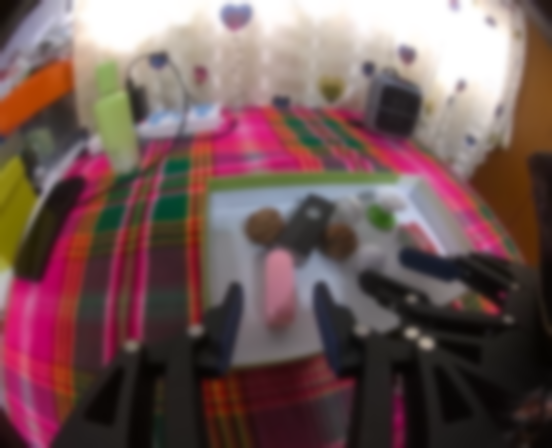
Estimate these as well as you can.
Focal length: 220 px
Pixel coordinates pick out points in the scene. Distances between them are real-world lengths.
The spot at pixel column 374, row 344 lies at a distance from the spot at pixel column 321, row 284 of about 1.9 inches.
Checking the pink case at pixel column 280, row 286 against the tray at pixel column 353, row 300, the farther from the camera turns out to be the tray.
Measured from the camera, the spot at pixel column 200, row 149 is 11.0 inches away.
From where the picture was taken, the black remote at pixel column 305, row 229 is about 6.4 inches away.
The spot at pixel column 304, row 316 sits 5.5 inches from the camera.
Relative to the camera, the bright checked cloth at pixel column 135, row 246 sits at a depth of 6.6 inches.
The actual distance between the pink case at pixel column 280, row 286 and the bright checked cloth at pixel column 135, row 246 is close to 5.3 inches.
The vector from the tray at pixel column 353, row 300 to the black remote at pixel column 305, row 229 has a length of 2.6 inches.
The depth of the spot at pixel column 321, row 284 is 4.3 inches.
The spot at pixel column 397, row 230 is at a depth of 7.6 inches.
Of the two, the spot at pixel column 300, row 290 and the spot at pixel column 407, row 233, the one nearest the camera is the spot at pixel column 300, row 290.
